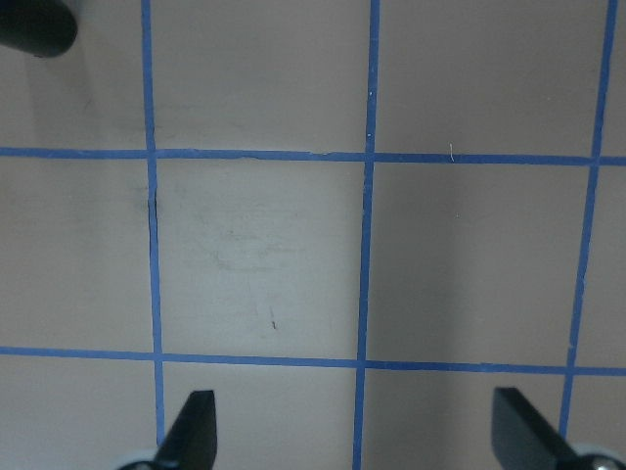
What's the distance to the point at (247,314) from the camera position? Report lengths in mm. 526
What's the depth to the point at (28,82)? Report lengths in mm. 496
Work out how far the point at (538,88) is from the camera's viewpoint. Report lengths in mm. 475
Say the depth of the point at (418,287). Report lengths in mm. 513
